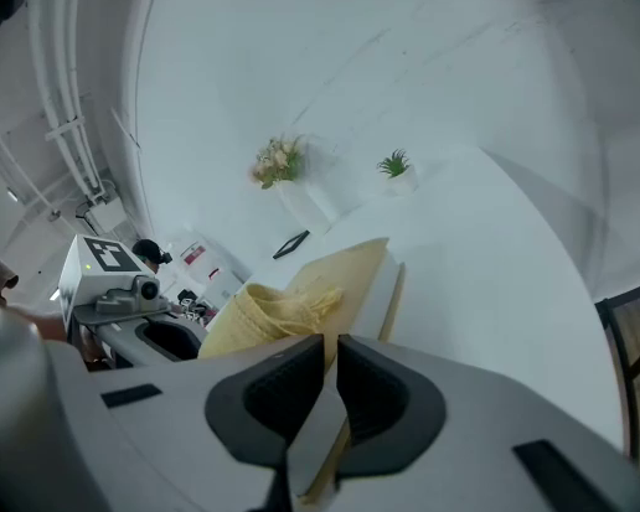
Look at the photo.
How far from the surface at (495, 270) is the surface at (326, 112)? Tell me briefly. 490 millimetres or so.
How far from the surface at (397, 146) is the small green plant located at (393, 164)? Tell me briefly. 80 millimetres or so.
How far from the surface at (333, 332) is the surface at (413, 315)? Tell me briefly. 76 millimetres or so.
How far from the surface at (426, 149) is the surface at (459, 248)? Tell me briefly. 317 millimetres or so.
